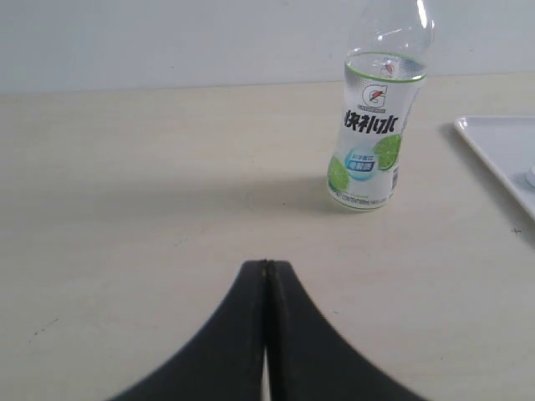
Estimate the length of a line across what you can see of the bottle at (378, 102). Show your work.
Actual span ≈ 5.6 cm
Endpoints: (344, 96), (409, 108)
Span in the image = √((409 − 344)² + (108 − 96)²) = 66 px
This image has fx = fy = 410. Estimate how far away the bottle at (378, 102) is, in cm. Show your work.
Distance from the camera = focal length × actual span ÷ span in the image = 410 × 5.6 ÷ 66 = 34.8 cm
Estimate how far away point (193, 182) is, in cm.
44.4
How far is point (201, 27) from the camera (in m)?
0.593
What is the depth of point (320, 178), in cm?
45.6
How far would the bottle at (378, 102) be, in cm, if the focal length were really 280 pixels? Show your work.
Distance from the camera = focal length × actual span ÷ span in the image = 280 × 5.6 ÷ 66 = 23.8 cm
